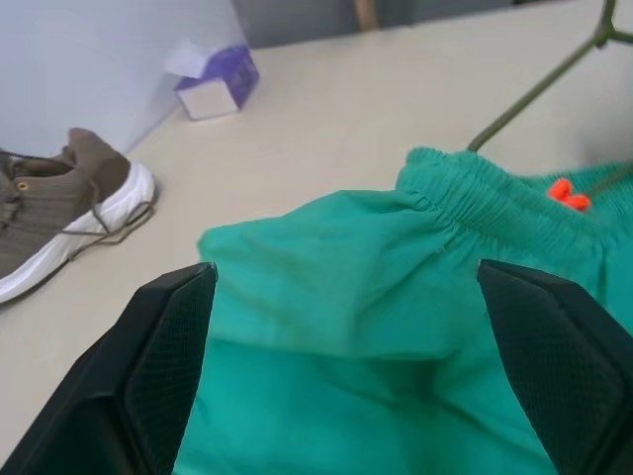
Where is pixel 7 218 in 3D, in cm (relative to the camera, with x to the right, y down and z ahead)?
(-32.1, -2.3, 39.7)

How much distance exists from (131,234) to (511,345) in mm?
461

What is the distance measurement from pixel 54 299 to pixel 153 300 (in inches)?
16.81

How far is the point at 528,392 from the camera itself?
81mm

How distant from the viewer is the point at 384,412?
0.192 meters

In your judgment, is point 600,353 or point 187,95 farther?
point 187,95

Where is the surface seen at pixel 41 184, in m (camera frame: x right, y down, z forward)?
(-0.292, -0.059, 0.406)

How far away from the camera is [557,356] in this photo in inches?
2.79

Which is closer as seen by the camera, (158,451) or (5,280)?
(158,451)

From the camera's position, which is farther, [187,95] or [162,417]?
[187,95]

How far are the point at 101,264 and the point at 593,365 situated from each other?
47.3cm

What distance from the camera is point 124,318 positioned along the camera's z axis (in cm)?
7.0

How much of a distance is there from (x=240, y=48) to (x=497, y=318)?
2.212 ft

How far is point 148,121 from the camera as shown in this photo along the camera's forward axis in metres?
0.658

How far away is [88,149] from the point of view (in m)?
0.436

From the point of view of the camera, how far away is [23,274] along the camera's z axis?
421 millimetres

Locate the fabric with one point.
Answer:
(346, 297)

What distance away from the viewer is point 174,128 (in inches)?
25.96
